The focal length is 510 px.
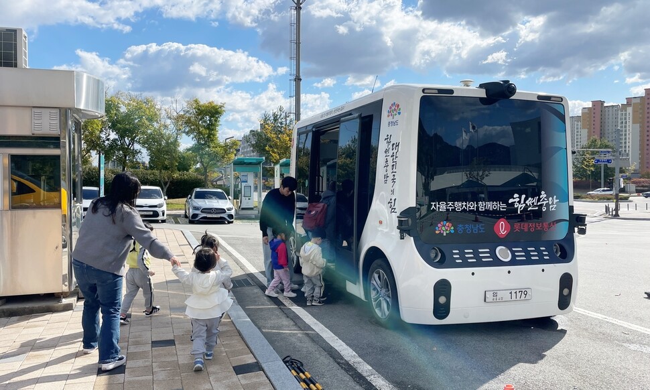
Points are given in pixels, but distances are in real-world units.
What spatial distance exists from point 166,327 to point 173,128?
3051cm

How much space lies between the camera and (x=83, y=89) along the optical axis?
6.15 metres

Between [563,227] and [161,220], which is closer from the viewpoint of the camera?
[563,227]

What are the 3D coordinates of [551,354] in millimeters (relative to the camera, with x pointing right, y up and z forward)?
(2184, -1539, 4922)

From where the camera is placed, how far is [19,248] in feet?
19.6

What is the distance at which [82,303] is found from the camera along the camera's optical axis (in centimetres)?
648

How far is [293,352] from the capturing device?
5074mm

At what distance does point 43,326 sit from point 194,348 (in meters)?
2.26

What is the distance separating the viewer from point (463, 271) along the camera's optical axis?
17.0 feet

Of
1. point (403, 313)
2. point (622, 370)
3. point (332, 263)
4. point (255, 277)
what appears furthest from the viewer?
point (255, 277)

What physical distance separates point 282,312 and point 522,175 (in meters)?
3.37

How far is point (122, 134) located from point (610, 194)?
57.0 meters

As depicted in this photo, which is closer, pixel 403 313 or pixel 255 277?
pixel 403 313

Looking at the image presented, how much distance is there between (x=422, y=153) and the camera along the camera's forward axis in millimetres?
5277

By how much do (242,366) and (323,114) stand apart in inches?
167

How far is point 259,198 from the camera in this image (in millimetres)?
24250

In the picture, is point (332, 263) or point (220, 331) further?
point (332, 263)

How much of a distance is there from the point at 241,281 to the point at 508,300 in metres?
4.71

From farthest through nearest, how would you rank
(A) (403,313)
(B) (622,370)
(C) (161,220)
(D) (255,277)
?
(C) (161,220), (D) (255,277), (A) (403,313), (B) (622,370)

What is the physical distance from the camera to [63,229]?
6070mm

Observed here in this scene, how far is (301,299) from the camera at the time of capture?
23.7 ft

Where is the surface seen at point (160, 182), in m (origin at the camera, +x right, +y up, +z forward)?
(-13.49, 1.02, 41.91)

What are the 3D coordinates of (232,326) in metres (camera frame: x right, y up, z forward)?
(-1.03, -1.47, 5.69)
